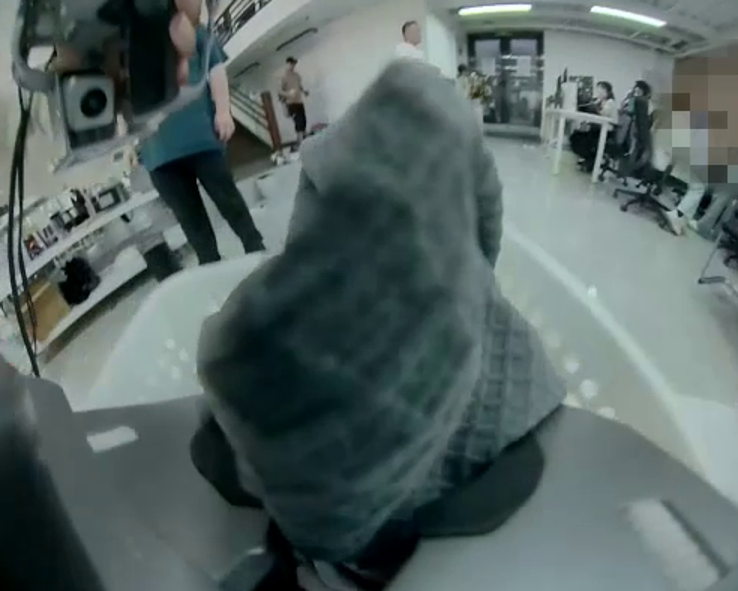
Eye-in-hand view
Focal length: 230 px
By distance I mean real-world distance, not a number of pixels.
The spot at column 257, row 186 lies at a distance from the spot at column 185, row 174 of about 163.4 centimeters.
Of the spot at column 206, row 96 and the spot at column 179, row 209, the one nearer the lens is the spot at column 206, row 96.
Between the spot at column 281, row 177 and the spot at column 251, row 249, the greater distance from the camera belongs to the spot at column 281, row 177.
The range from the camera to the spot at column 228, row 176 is 99.4 centimeters.
